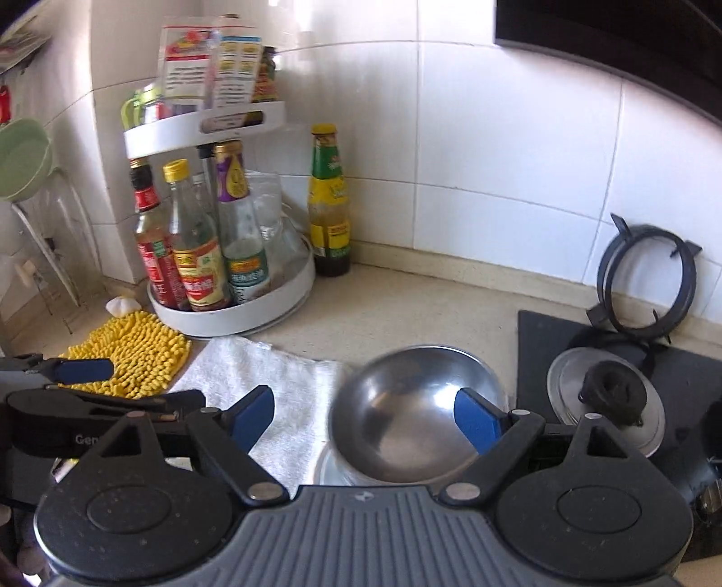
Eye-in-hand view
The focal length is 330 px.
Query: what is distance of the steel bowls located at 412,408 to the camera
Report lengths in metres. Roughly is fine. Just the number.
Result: 0.23
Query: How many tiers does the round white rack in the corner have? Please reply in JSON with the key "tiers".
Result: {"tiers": 2}
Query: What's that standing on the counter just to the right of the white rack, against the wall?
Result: a bottle with a yellow cap
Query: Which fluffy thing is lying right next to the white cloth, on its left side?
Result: a yellow shaggy cleaning cloth or mitt
